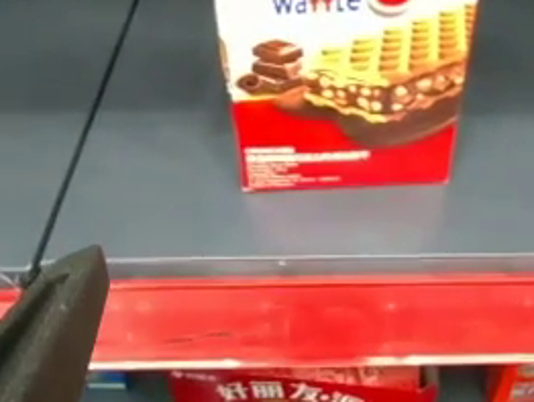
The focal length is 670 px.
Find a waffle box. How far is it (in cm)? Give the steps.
Location: (347, 52)
Edge pixels: (221, 58), (469, 58)
Size in the image = 469 - 221 = 248 px
Physical size ≈ 9.6 cm
Distance from the camera = focal length * physical size / size in the image = 670 * 9.6 / 248 = 25.9 cm
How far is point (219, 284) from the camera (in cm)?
27.0
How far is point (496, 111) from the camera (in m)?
0.341
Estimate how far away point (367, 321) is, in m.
0.276
